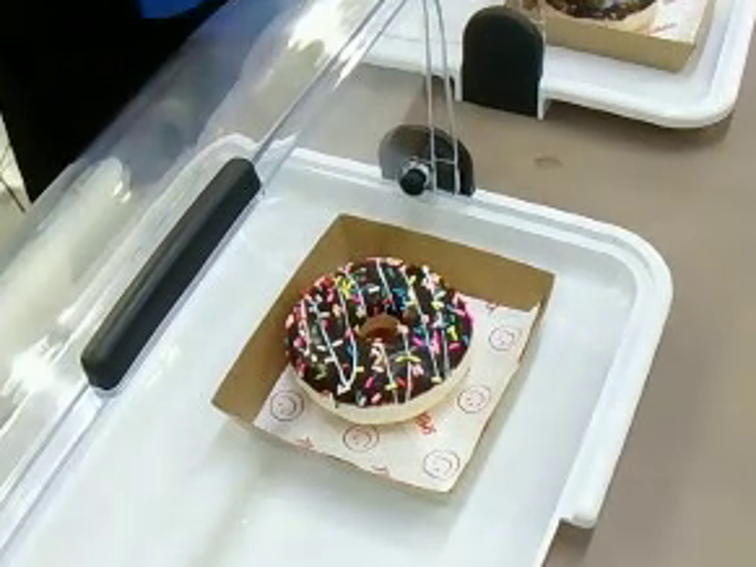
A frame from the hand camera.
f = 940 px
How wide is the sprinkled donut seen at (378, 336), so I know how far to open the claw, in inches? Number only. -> 3.6
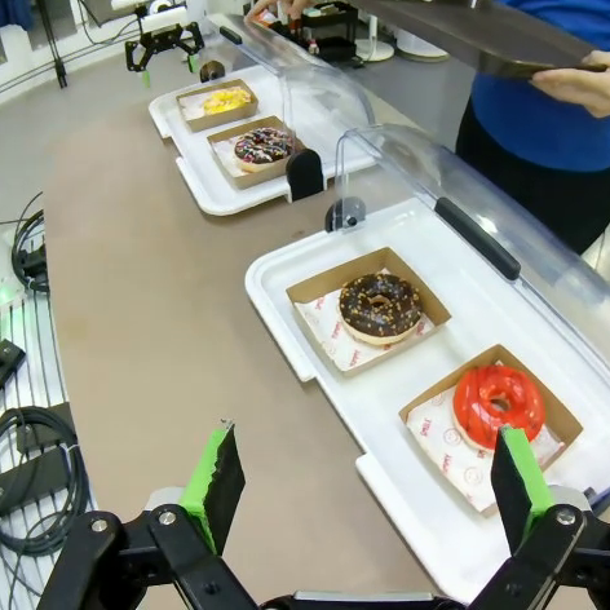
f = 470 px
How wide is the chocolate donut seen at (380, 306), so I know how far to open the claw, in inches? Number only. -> 3.5
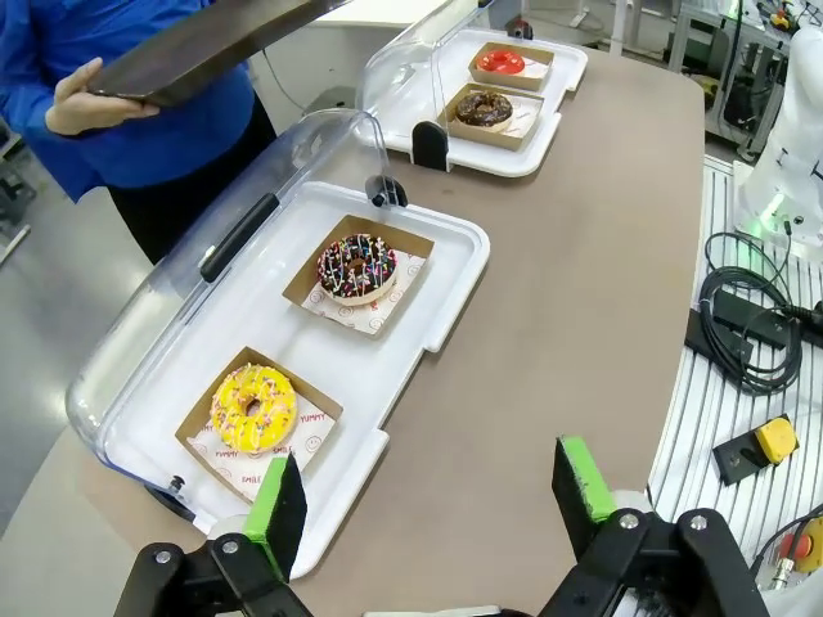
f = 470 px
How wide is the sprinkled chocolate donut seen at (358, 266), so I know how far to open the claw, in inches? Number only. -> 3.6
